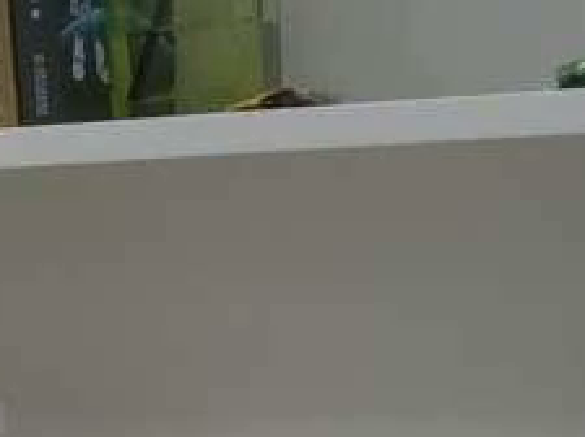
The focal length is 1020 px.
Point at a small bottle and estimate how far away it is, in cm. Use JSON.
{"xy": [193, 19], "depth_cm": 55.4}
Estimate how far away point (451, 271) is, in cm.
67.0
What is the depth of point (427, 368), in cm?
68.5
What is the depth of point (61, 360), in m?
0.746
